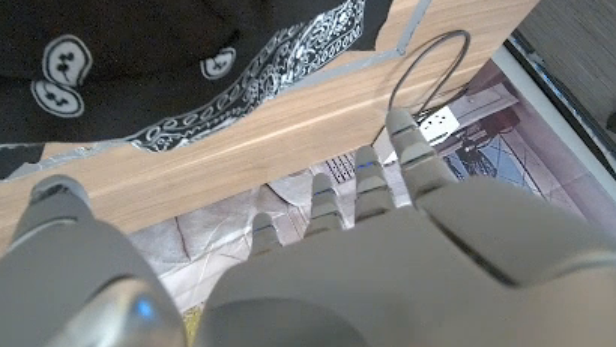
what depth is the spot at pixel 275,50 at
Answer:
20.6 cm from the camera.
Could you figure out which of the spot at pixel 615,86 and the spot at pixel 325,95 is farther away?
Answer:
Farther: the spot at pixel 615,86
Depth-wise, the spot at pixel 314,162 or the spot at pixel 113,178: which comes first?
Answer:
The spot at pixel 113,178 is nearer the lens.
If I drew a straight line from the spot at pixel 449,18 to the spot at pixel 113,178, how long would it be?
Answer:
roughly 45.5 cm
For my depth test, please say which of the spot at pixel 449,18 and the spot at pixel 564,187 is the farther object.
Answer:
The spot at pixel 564,187 is further.
